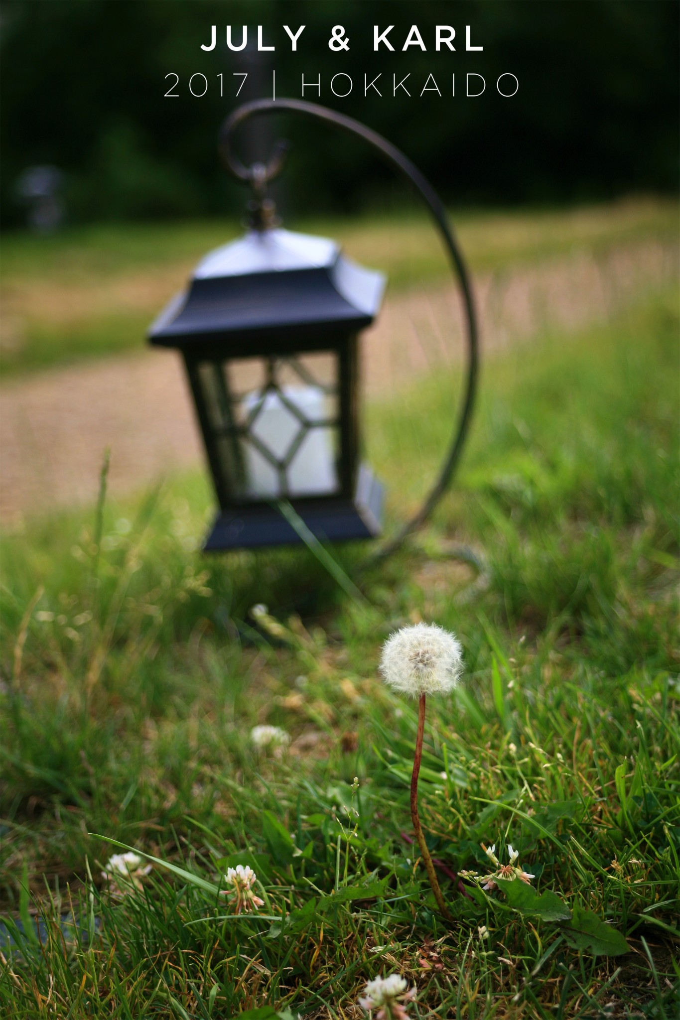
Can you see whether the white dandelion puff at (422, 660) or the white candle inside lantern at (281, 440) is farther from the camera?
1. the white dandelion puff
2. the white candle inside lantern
2. the white candle inside lantern
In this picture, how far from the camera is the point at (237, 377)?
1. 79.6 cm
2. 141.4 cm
1. 79.6 cm
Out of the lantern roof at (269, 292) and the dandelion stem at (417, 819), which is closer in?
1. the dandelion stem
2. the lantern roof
1. the dandelion stem
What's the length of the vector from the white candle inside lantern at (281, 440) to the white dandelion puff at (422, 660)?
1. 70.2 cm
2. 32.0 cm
2. 32.0 cm
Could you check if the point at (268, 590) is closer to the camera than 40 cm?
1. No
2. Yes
1. No
